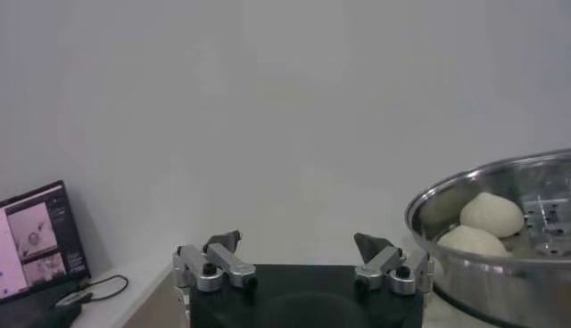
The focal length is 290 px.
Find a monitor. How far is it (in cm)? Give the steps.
Pixel: (42, 258)
Opposite edges: (19, 196), (45, 287)
Apparent size = √((45 - 19)² + (287 - 196)²) = 95 px
True size ≈ 23.8 cm
Distance from the camera = focal length × true size / apparent size = 290 × 23.8 / 95 = 72.7 cm
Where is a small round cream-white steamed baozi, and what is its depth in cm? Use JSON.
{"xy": [491, 213], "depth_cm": 40.2}
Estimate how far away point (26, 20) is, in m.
0.708
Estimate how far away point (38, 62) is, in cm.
72.0
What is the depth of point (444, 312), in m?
0.325
